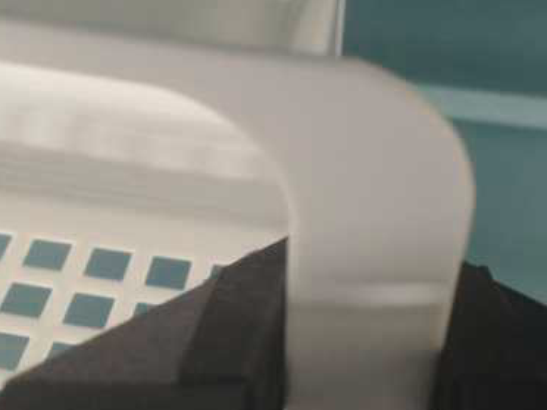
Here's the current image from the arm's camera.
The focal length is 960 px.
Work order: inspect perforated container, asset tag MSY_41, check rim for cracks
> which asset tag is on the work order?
The asset tag is MSY_41.
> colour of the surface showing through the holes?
Teal
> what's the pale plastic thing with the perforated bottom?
A plastic basket
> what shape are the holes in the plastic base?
Roughly square
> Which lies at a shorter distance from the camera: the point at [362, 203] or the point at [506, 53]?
It's the point at [362, 203].
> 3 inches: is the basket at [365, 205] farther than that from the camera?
yes
